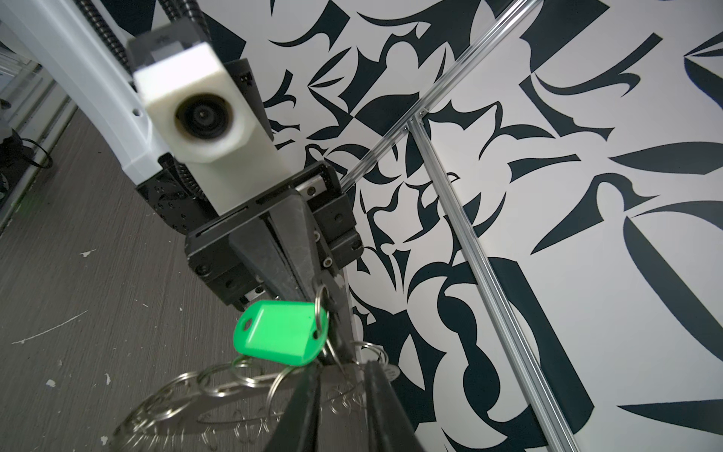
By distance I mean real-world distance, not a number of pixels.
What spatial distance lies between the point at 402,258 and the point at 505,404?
0.363 meters

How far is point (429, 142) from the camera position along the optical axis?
712 mm

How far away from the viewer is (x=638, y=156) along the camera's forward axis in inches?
15.64

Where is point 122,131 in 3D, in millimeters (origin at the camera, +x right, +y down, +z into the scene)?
(-187, -77, 213)

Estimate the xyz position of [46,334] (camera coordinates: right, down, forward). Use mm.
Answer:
(-447, 148, 378)

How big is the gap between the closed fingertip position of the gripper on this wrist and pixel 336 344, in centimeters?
1.2

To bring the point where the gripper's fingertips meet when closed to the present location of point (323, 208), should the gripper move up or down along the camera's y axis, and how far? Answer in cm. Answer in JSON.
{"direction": "up", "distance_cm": 6.3}

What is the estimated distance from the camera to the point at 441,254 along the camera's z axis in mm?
628

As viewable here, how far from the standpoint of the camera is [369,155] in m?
0.887

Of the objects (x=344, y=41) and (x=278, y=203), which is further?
(x=344, y=41)

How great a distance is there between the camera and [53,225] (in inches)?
17.30

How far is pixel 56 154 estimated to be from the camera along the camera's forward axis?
0.492m

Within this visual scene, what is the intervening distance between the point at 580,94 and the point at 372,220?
554 millimetres

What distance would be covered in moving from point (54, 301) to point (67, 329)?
48mm

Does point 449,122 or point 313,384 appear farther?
point 449,122

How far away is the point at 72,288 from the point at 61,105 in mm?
391

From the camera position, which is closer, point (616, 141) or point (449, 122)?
point (616, 141)

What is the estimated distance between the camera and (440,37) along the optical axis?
2.066 ft

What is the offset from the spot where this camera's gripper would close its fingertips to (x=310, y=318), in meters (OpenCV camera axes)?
(-0.012, -0.018, 0.003)

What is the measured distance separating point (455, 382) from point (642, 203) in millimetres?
435

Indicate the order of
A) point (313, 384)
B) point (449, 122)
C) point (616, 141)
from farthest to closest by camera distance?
point (449, 122)
point (616, 141)
point (313, 384)

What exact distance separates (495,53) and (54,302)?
1.000 metres

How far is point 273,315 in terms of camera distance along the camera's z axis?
100 millimetres

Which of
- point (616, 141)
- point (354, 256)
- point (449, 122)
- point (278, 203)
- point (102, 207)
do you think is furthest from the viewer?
point (449, 122)

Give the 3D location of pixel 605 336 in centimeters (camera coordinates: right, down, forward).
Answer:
(39.6, 15.3, 38.4)

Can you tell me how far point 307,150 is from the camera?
33.12 inches

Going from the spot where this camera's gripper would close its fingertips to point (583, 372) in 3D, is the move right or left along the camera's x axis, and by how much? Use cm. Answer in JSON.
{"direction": "right", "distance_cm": 37.3}
